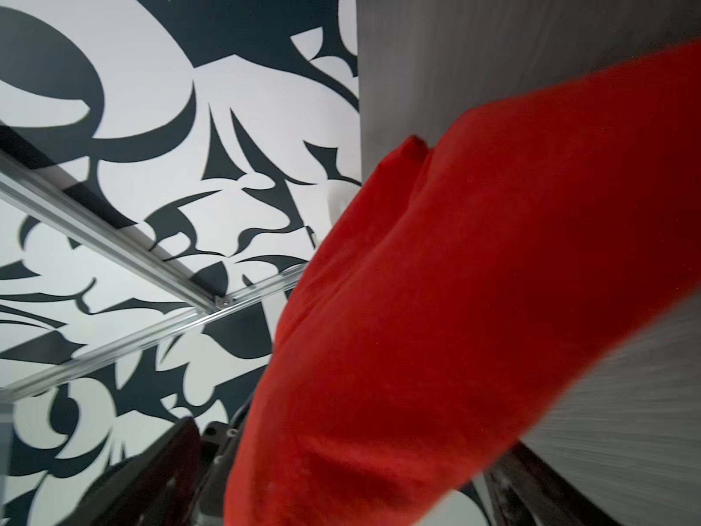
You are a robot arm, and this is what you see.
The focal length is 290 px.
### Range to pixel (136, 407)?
The depth is 65.1 cm.

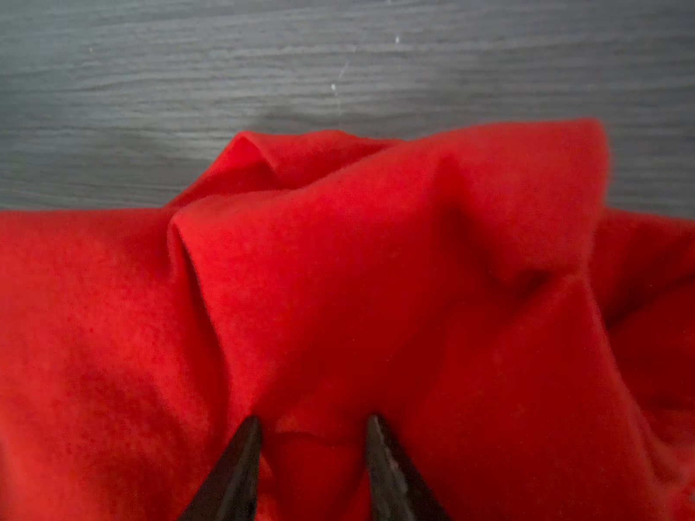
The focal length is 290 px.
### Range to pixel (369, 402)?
The depth is 9.0 cm.

